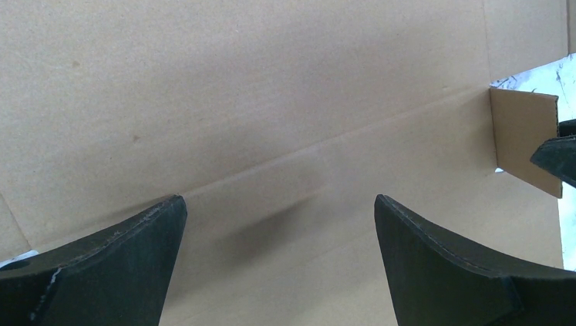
Input: I need the depth offset of the surface at (211,216) relative to the surface at (106,44), please. A rough figure will do.
Output: 3 cm.
Input: How much distance separates the camera from the surface at (62,109)?
A) 5 cm
B) 20 cm
C) 13 cm
D) 8 cm
Output: C
Input: Please compute the straight-line distance between the surface at (106,196) and the surface at (28,80). A rough figure will do.
Output: 5 cm.
Input: How much distance separates the camera from the surface at (12,86)?
A) 12 cm
B) 24 cm
Output: A
